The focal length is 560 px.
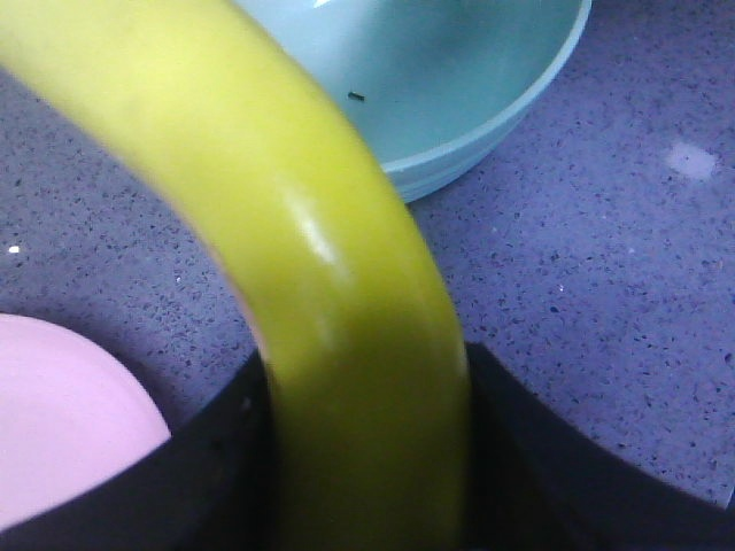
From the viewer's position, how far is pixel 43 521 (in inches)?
2.42

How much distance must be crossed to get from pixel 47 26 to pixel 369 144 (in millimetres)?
199

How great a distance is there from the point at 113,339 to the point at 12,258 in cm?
6.8

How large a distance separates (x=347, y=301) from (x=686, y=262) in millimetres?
227

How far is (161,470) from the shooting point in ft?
0.235

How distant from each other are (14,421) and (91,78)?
0.208m

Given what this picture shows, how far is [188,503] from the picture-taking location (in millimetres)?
65

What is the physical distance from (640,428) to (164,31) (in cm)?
23.0

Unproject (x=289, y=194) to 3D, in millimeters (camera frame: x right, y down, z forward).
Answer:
(-12, -9, 87)

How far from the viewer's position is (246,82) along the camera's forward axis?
89 mm

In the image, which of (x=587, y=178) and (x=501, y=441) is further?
(x=587, y=178)

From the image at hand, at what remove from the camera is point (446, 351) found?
0.303 feet

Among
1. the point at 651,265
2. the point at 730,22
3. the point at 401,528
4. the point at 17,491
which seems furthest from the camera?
the point at 730,22

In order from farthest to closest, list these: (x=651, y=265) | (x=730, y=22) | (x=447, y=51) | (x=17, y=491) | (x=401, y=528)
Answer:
(x=730, y=22) → (x=447, y=51) → (x=651, y=265) → (x=17, y=491) → (x=401, y=528)

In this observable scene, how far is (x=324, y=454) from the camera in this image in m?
0.073

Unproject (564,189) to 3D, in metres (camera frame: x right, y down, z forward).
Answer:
(0.095, -0.030, 0.275)

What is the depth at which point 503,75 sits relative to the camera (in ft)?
0.830

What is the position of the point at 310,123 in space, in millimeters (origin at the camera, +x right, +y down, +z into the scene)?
(-9, -21, 90)

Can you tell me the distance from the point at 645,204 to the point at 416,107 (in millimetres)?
120

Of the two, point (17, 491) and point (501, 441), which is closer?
point (501, 441)

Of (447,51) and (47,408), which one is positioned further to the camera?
(447,51)

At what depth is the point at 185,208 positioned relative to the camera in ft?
0.304

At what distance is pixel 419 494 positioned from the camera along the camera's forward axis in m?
0.062
